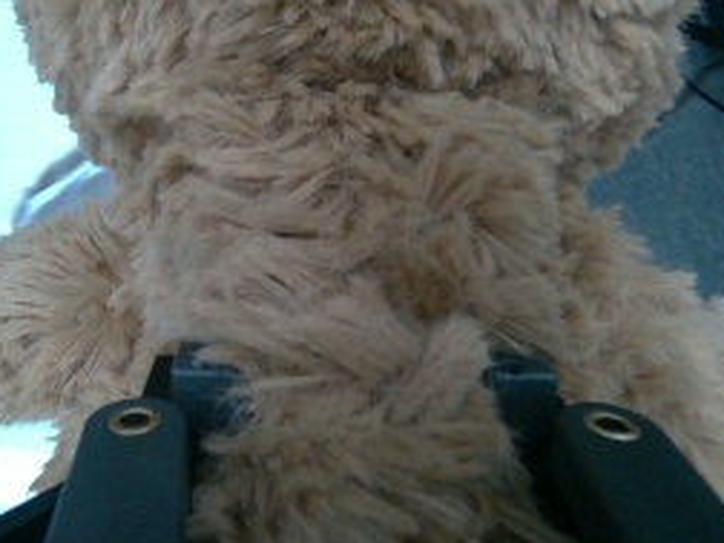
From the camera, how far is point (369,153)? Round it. I'd say 0.09 m.
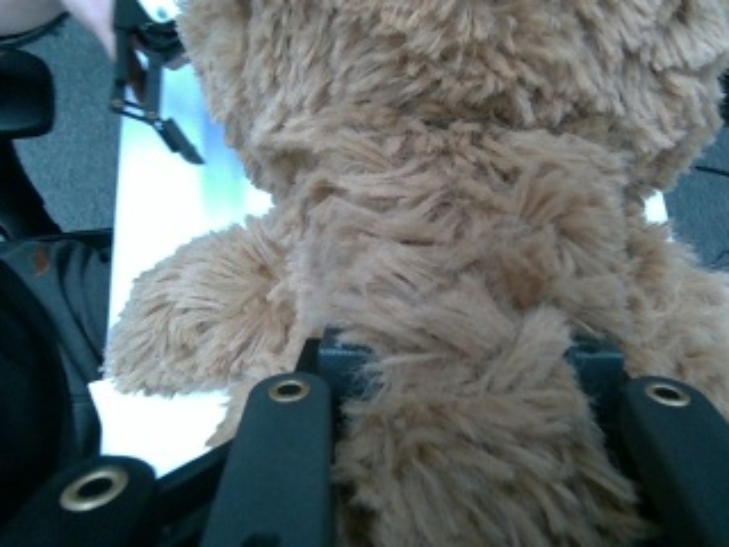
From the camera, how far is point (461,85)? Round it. I'd say 0.08 m.
